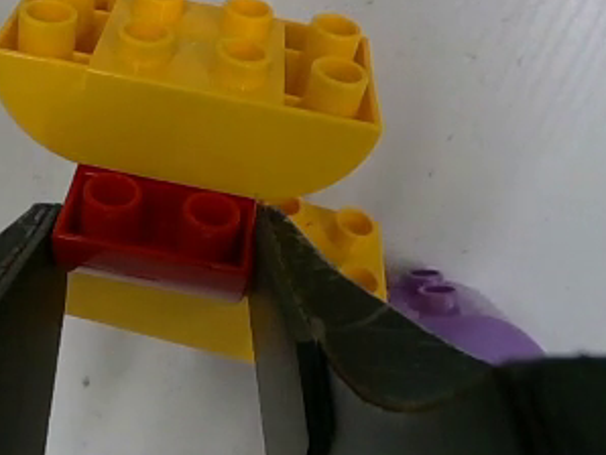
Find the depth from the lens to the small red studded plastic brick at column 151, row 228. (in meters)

0.127 meters

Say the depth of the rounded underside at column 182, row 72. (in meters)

0.121 meters

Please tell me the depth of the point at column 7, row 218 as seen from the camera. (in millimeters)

201 millimeters

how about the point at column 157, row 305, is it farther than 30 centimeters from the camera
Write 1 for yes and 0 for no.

0

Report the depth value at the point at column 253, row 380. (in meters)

0.224 meters

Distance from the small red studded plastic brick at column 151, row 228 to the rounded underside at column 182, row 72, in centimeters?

2.6 centimeters

